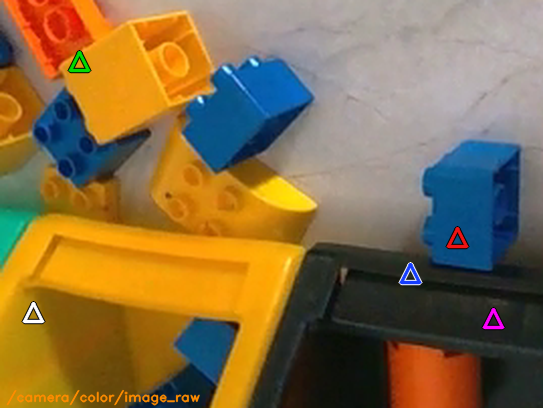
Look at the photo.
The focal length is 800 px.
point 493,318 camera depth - 9 inches
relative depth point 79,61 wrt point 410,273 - 2 inches
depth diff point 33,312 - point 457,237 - 3 inches
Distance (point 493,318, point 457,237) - 1 inch
